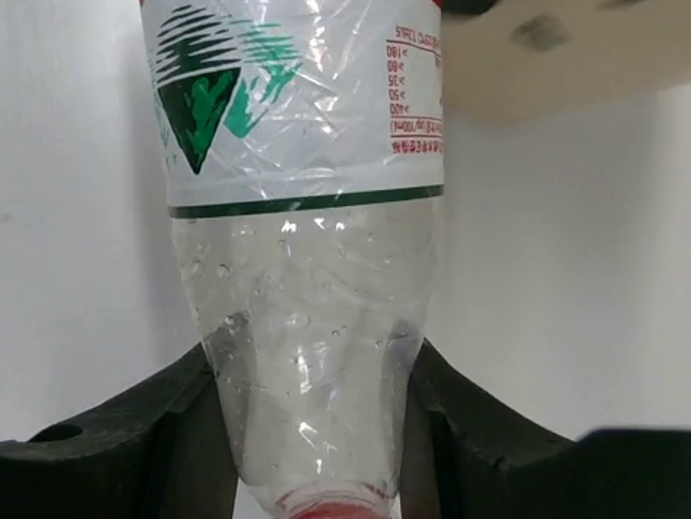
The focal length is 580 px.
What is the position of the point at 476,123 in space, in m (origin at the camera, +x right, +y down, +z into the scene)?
(0.073, -0.076, 0.320)

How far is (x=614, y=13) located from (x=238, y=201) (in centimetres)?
16.9

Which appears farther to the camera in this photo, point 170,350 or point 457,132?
point 457,132

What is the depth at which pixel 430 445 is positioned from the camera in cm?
7.6

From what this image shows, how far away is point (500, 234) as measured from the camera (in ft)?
1.091

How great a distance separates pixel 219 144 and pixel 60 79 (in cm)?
21.5

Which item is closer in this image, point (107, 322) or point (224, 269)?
point (224, 269)

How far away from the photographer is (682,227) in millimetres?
372

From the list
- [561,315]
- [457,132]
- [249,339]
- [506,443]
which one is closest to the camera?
[506,443]

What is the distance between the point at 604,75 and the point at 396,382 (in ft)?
0.631

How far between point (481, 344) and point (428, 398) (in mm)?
256

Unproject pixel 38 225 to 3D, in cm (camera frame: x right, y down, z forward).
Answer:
(-14.2, -1.6, 26.2)

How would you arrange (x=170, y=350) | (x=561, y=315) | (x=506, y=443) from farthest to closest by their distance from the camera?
(x=561, y=315)
(x=170, y=350)
(x=506, y=443)

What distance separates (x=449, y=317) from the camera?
0.329 meters

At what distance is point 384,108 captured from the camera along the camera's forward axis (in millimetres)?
88

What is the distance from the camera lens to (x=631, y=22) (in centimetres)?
19.3

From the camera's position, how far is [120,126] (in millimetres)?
267

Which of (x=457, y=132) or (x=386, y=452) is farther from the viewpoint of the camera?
(x=457, y=132)

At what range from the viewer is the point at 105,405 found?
0.088m

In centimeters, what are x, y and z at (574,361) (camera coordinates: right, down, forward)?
(14.4, 6.4, 35.9)

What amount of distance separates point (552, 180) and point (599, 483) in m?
0.330

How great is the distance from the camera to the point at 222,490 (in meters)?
0.107

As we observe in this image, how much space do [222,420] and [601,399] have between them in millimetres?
330
